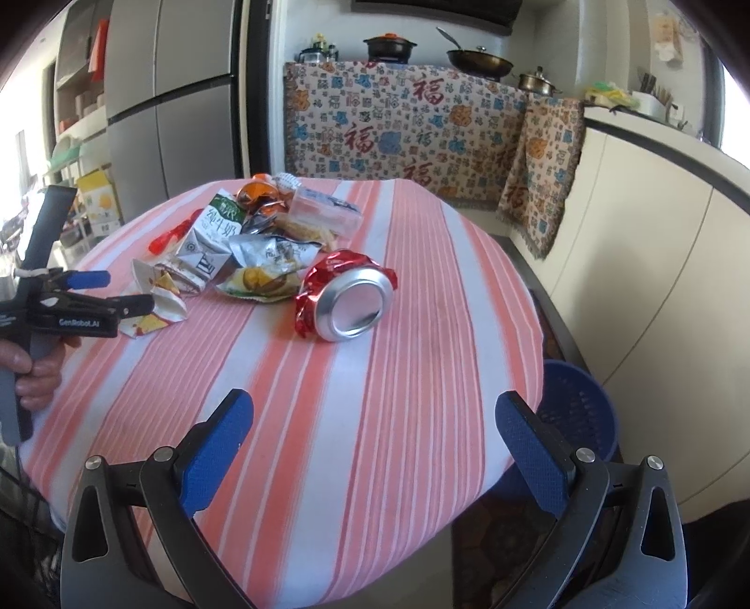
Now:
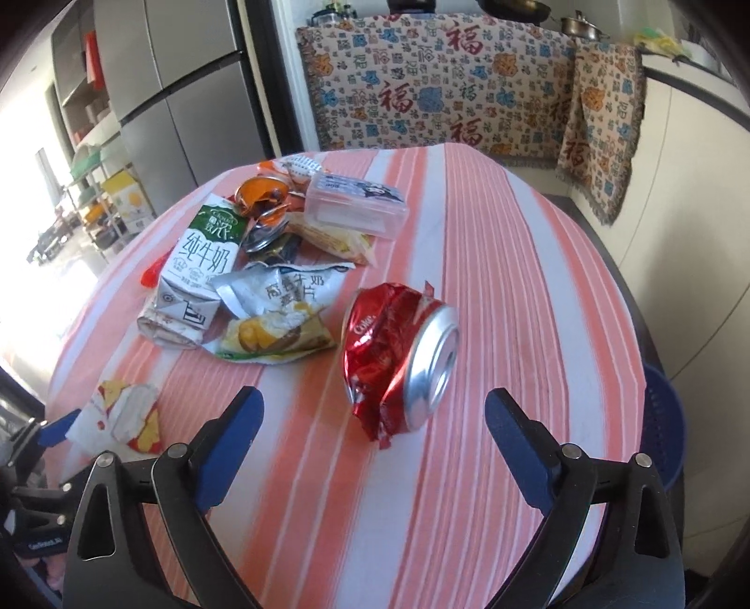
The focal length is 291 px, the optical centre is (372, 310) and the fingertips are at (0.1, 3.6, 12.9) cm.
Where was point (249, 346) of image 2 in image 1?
[250, 284]
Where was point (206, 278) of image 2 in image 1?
[221, 238]
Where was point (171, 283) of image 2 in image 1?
[198, 235]
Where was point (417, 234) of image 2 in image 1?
[368, 237]
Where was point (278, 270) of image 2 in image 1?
[274, 239]
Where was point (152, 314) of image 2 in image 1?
[168, 262]
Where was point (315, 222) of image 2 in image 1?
[295, 220]
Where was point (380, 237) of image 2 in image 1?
[341, 236]
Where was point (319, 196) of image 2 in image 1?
[302, 200]
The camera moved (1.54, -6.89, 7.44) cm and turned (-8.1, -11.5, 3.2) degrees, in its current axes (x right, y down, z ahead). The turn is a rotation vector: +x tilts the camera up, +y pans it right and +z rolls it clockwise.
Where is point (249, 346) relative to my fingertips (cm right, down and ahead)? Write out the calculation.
Same point in image 1: (250, 284)
Lens distortion: small
Without the rotation = (250, 284) rotated by (8.1, 11.5, -3.2) degrees = (310, 250)
Parallax in y = 250 - 346 = -96 px
Pixels from centre = 250 - 310 = -60 px
Depth = (focal length * move down - pixels from centre * move ahead) / parallax = (291 * (-6.89) - (-60) * 7.44) / (-96) = (-2004.99 - (-446.4)) / (-96) = -1558.59 / (-96) = 16.2 cm
Right of the camera: about -7.3 cm
Down from the camera: about 2.1 cm
Offset = (right, down, depth) - fingertips = (-7.3, 2.1, 16.2) - (0.1, 3.6, 12.9) = (-7.4, -1.5, 3.3) cm
Between the fingers? no
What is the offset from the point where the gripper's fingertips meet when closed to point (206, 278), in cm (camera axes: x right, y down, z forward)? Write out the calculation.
Same point in image 1: (221, 238)
Lens distortion: large, but it has little effect on this depth
Without the rotation = (221, 238) rotated by (8.1, 11.5, -3.2) degrees = (280, 207)
Parallax in x = 280 - 206 = 74 px
Pixels from centre = 280 - 372 = -92 px
Depth = (focal length * move right - pixels from centre * move ahead) / parallax = (291 * 1.54 - (-92) * 7.44) / 74 = (448.14 - (-684.48)) / 74 = 1132.62 / 74 = 15.3 cm
Right of the camera: about -10.0 cm
Down from the camera: about -2.0 cm
Offset = (right, down, depth) - fingertips = (-10.0, -2.0, 15.3) - (0.1, 3.6, 12.9) = (-10.1, -5.6, 2.4) cm
Between the fingers? no
